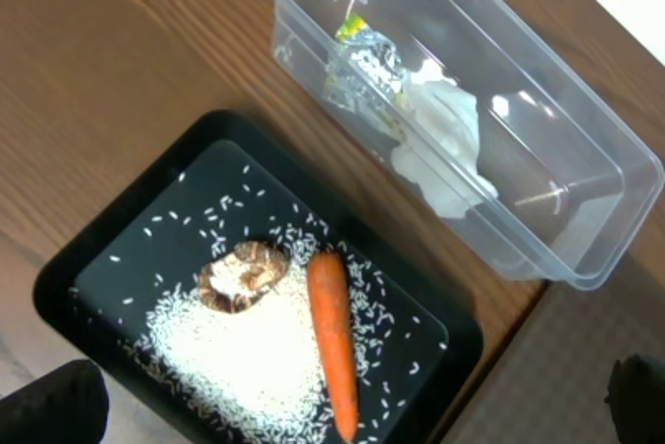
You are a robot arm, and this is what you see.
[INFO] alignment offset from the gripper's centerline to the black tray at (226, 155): 104 mm to the left, 84 mm down
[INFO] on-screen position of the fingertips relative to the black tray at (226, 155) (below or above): below
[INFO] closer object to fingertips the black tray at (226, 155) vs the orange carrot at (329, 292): orange carrot
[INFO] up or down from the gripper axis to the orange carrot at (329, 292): down
